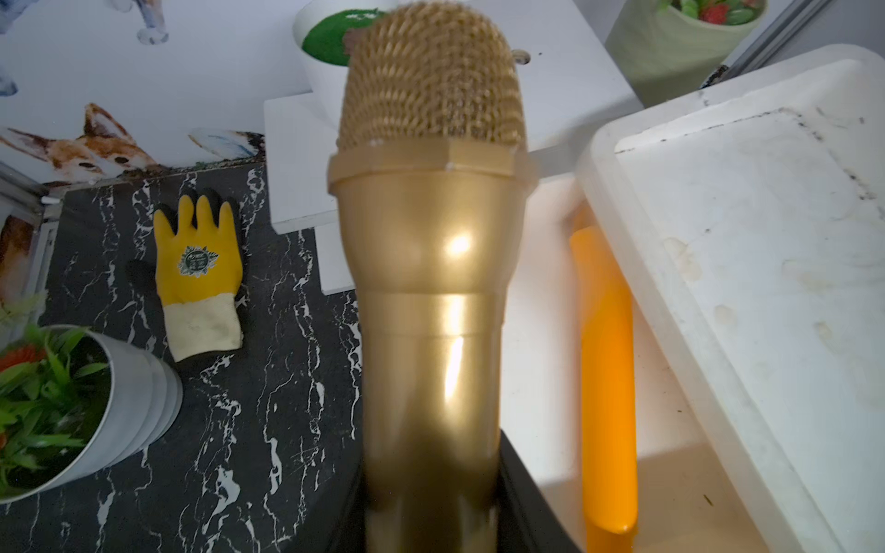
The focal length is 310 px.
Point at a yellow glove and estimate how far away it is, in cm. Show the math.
Location: (198, 254)
Edges: (185, 196), (212, 351)
Apparent span = sqrt((212 - 185)**2 + (351 - 196)**2) = 157 px
Physical span ~ 21.2 cm
Distance from the camera = focal length * physical span / apparent span = 310 * 21.2 / 157 = 41.9 cm
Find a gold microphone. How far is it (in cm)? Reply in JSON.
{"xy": [431, 171], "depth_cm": 5.8}
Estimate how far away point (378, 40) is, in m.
0.063
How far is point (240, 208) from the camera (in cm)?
45.8
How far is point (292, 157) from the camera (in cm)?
29.5
